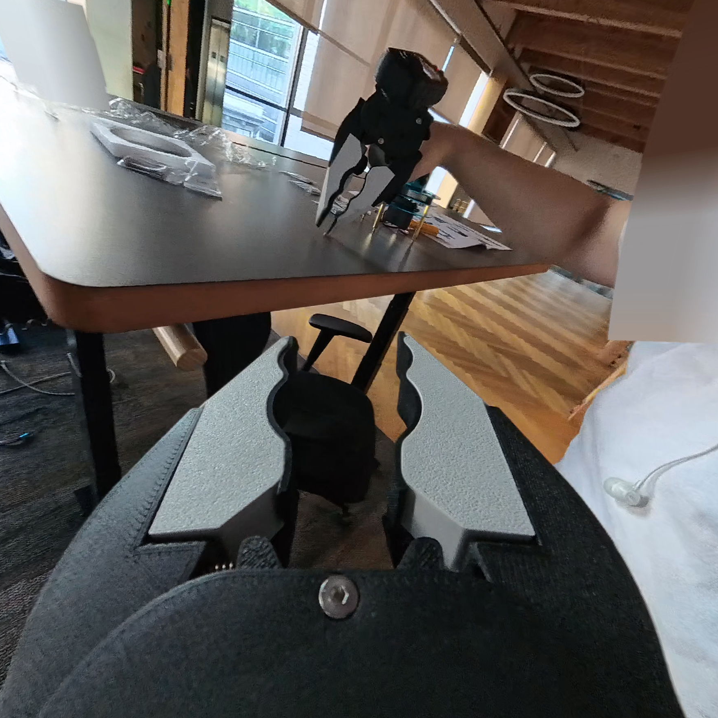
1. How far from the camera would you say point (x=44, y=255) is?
181 millimeters.
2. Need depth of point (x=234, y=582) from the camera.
I'd say 50 millimeters.
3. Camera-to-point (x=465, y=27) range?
Estimated at 4565 millimeters.
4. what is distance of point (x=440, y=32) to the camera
Depth: 4565 millimeters.
